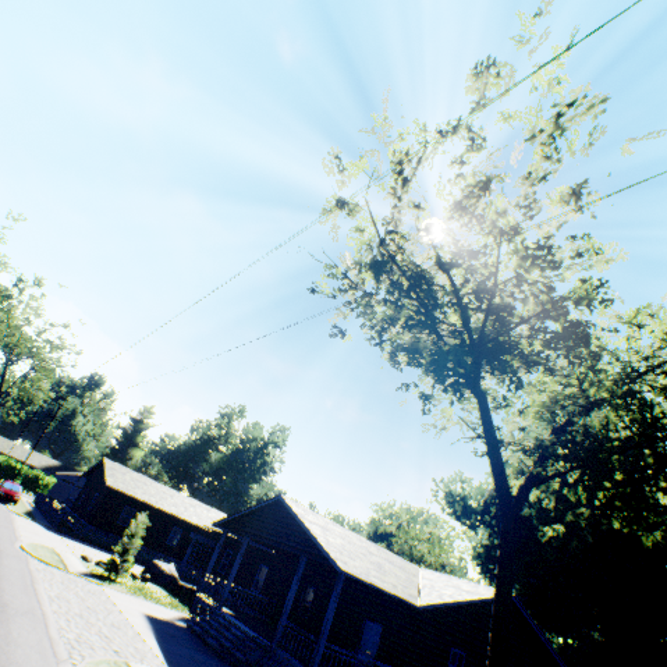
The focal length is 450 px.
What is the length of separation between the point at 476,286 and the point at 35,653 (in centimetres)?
1369

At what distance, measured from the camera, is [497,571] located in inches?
482

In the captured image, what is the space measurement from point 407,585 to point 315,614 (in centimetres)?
622

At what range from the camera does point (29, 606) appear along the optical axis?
39.7ft

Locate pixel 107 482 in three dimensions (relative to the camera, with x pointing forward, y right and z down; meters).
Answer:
(35.84, -19.35, 12.81)

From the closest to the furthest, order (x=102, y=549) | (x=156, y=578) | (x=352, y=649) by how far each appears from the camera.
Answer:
(x=352, y=649) → (x=156, y=578) → (x=102, y=549)

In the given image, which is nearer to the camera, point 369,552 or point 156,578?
point 369,552

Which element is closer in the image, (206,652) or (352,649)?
(206,652)

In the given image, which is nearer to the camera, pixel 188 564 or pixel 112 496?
pixel 112 496

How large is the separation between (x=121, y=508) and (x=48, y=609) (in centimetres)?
2714

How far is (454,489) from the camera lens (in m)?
40.8

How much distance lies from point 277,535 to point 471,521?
22.3m

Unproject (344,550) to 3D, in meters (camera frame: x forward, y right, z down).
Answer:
(18.37, 0.41, 9.14)

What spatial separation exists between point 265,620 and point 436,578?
9.83m

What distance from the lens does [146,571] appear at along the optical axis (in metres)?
27.7

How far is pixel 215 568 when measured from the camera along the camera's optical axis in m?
31.3

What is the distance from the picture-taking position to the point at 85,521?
36077 millimetres

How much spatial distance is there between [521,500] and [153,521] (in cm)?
3542

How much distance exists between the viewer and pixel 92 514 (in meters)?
35.7

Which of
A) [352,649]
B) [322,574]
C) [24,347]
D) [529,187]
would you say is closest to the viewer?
[529,187]

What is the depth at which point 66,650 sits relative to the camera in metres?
10.2

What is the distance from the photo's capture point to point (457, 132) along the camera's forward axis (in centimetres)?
1215

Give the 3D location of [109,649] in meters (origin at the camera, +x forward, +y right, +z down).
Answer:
(11.50, -6.28, 8.86)
